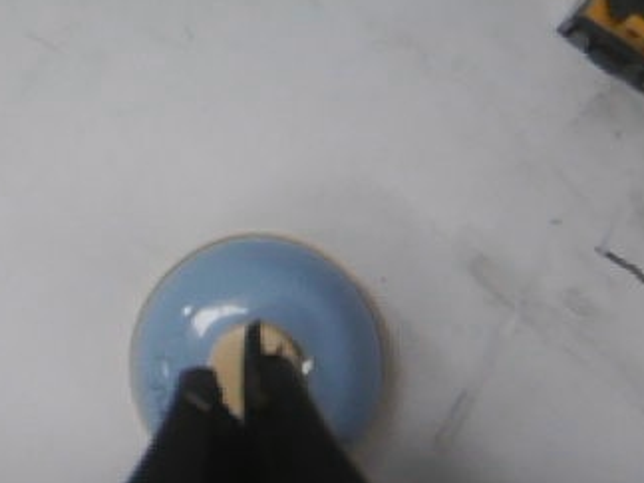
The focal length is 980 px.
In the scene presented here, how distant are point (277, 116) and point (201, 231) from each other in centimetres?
3.7

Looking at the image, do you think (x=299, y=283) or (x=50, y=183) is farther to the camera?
(x=50, y=183)

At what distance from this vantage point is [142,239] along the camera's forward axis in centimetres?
25.1

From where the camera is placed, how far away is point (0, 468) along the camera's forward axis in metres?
0.241

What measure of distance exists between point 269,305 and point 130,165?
0.213 ft

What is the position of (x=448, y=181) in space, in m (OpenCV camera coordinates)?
(0.033, -0.016, 0.259)

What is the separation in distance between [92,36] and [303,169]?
0.067 metres

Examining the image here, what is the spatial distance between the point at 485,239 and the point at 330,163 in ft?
0.144

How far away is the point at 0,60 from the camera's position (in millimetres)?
253

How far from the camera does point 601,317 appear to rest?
258mm

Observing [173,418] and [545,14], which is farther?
[545,14]

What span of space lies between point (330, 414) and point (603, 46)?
11.9cm

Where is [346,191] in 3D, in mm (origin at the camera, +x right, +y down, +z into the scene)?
(6, -13, 256)

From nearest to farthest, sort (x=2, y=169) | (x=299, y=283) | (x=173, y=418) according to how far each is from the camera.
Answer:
1. (x=173, y=418)
2. (x=299, y=283)
3. (x=2, y=169)

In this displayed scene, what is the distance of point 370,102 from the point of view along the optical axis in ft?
0.852

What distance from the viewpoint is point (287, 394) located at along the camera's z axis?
104 millimetres

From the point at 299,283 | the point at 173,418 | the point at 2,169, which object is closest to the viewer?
the point at 173,418

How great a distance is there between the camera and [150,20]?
0.258 metres

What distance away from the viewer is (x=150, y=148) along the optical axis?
9.99 inches

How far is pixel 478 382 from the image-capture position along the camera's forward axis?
0.832 ft

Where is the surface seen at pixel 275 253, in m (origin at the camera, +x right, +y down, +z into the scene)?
(-0.011, 0.003, 0.224)

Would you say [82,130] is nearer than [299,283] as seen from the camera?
No

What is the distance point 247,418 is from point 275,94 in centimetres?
16.7
